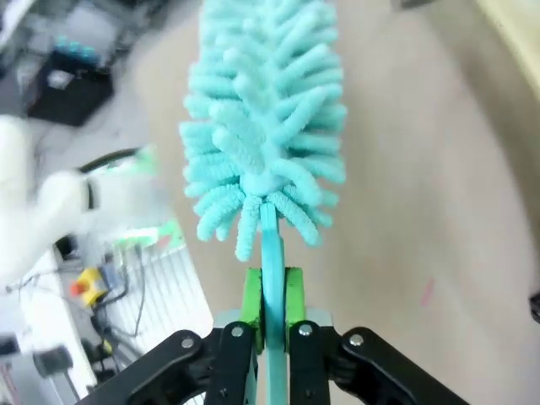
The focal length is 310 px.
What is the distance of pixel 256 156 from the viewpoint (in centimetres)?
11.6

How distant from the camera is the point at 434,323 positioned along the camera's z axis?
311 millimetres

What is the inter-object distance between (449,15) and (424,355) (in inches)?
17.18

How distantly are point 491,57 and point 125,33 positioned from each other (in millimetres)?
2144

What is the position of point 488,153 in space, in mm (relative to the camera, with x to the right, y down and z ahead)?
(252, -64, 288)

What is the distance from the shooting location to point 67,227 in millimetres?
432

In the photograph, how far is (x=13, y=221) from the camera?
0.323m

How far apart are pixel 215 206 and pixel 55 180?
0.438m

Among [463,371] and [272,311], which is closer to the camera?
[272,311]

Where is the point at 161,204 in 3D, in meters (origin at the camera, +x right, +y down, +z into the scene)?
(-0.227, -0.007, 0.612)

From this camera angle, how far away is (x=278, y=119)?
0.394 feet

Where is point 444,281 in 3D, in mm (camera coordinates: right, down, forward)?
(201, 85, 309)

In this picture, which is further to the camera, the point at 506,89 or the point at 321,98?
the point at 506,89

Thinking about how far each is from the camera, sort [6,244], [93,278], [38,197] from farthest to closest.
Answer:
[93,278] > [38,197] > [6,244]

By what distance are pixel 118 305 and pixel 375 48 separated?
2.585 feet

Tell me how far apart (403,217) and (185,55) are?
1.346 ft

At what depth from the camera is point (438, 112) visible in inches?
12.25

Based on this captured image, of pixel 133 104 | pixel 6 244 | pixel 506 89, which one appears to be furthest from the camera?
pixel 133 104

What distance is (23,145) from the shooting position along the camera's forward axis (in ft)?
1.128

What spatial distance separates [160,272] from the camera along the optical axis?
2.111ft

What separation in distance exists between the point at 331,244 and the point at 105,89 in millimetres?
1865

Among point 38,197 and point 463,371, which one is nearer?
point 463,371

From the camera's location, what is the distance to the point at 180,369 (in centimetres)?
8.7
